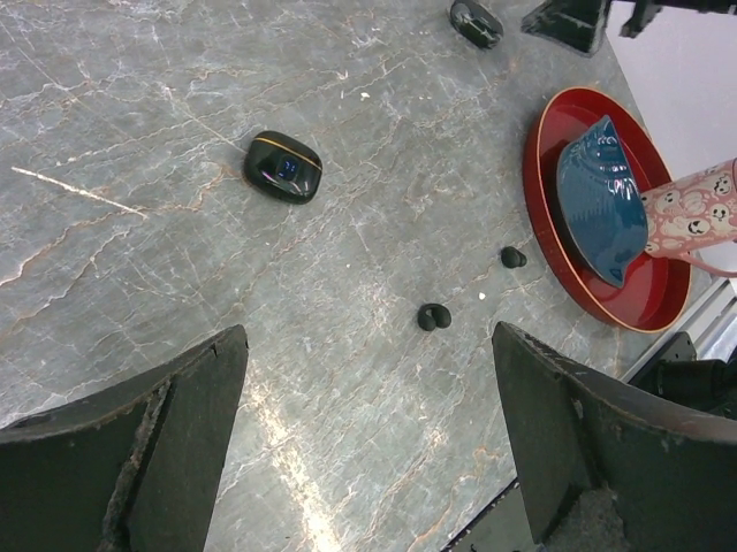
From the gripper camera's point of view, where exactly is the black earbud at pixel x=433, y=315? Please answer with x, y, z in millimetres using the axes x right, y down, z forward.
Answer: [47, 30, 364]
